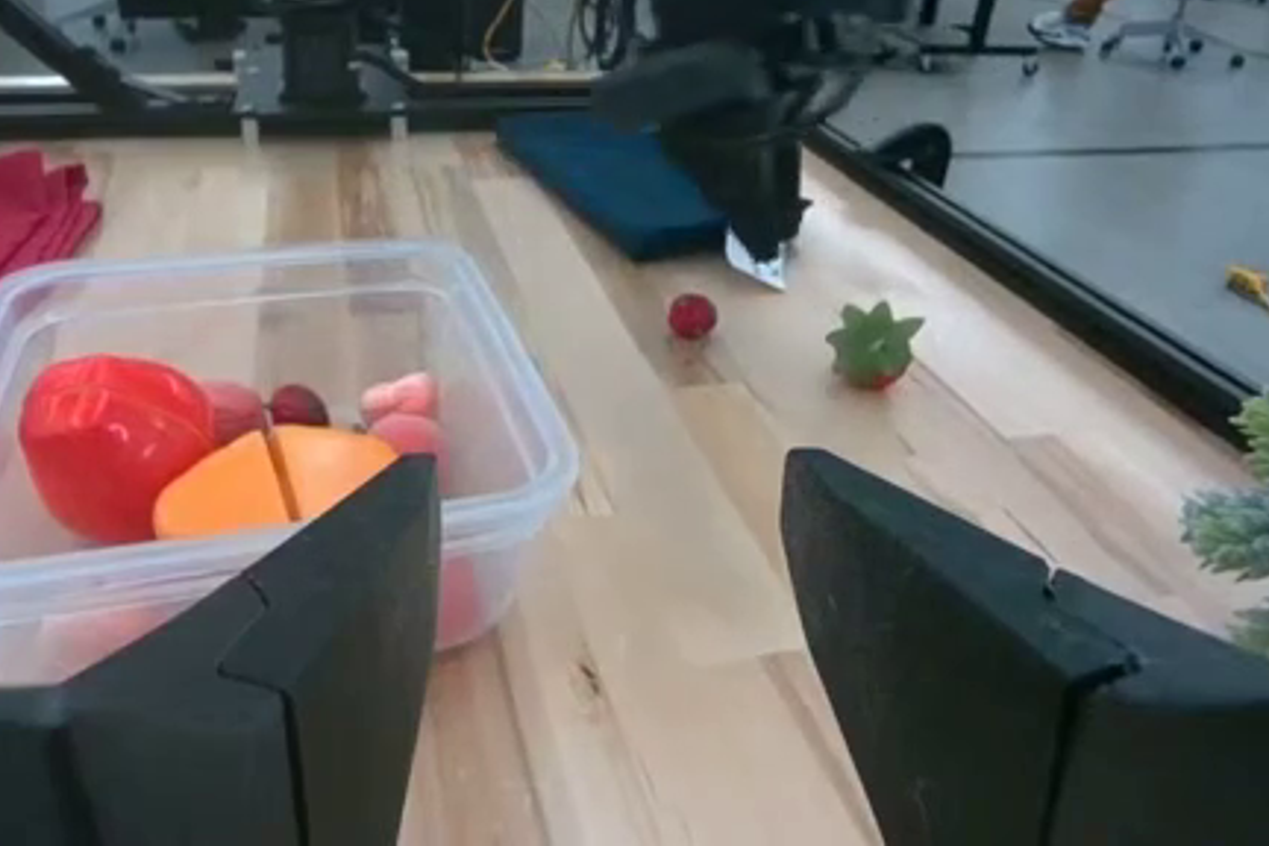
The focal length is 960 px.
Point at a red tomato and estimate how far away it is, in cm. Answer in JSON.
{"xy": [118, 415], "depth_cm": 29.0}
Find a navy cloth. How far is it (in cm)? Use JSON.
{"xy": [600, 168], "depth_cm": 62.2}
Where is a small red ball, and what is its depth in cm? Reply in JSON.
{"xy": [691, 312], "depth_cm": 45.5}
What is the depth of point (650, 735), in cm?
26.2
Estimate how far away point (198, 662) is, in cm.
6.0
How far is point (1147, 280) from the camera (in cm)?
248.9
